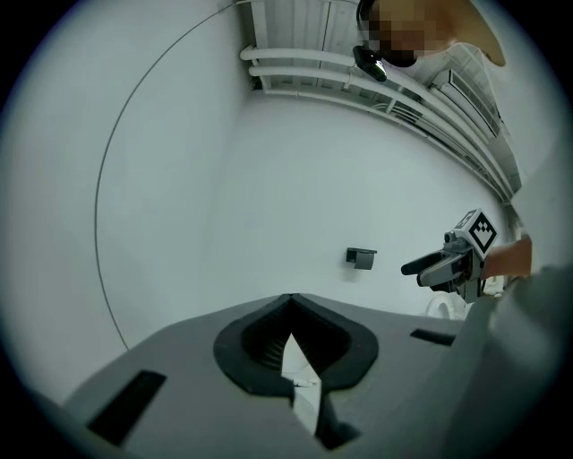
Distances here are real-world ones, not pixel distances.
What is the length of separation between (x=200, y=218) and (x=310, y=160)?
0.934m

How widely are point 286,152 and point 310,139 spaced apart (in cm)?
25.1

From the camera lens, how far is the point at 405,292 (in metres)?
0.865

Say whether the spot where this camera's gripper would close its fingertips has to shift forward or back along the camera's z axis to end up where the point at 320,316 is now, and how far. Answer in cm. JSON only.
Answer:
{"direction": "back", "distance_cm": 3.6}

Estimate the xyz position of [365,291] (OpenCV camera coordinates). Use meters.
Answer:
(0.583, 0.479, 0.872)

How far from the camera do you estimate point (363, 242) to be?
91.9 cm

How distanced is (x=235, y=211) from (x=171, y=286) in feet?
2.110

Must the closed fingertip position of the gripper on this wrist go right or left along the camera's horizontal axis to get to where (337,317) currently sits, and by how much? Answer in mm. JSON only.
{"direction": "right", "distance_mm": 22}

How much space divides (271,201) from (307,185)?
0.292 m

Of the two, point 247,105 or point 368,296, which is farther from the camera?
point 247,105

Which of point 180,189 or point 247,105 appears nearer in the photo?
point 180,189

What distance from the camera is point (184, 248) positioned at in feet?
2.374

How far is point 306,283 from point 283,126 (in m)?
1.314

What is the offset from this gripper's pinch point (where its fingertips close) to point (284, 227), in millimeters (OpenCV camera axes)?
(-32, -58, 822)

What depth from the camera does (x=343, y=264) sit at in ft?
2.948

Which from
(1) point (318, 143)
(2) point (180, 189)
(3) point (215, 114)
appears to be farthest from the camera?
(1) point (318, 143)

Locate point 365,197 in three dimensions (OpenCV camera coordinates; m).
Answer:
(0.613, -0.238, 0.963)

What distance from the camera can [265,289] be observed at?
87.6cm

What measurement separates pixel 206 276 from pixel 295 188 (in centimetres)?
92.8

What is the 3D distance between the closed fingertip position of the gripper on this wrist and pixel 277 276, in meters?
0.830

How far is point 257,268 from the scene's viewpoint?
894mm

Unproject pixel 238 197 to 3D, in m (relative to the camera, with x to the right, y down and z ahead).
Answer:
(-0.366, -0.225, 0.960)

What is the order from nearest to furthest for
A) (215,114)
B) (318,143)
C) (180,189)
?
(180,189) < (215,114) < (318,143)

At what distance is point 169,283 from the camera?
586 mm

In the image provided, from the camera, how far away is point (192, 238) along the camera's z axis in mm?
791

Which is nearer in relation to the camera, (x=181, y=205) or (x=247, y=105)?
(x=181, y=205)

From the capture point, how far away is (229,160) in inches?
39.46
